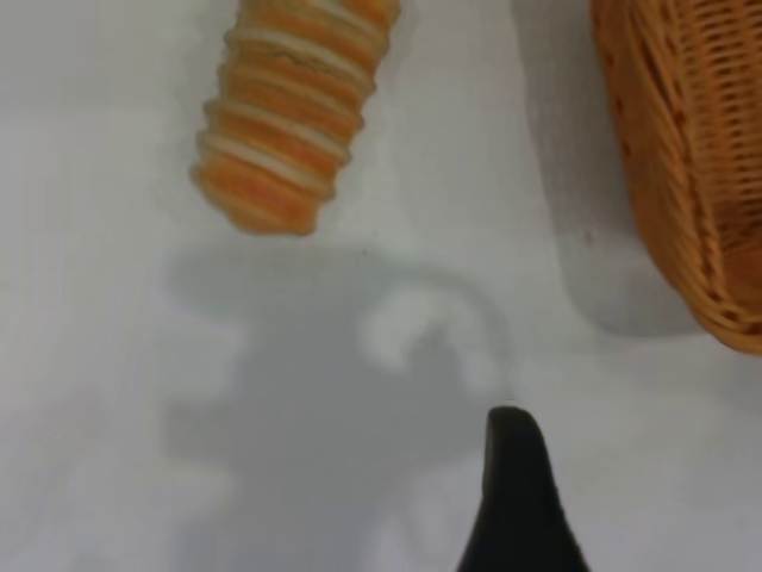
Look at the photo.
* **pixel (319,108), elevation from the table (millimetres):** 37
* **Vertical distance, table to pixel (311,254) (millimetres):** 0
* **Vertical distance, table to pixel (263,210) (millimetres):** 36
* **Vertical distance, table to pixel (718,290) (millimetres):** 97
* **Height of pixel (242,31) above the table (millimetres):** 33
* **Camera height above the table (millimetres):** 331
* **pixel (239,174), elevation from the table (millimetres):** 39
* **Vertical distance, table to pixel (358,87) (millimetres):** 28
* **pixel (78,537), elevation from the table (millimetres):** 0
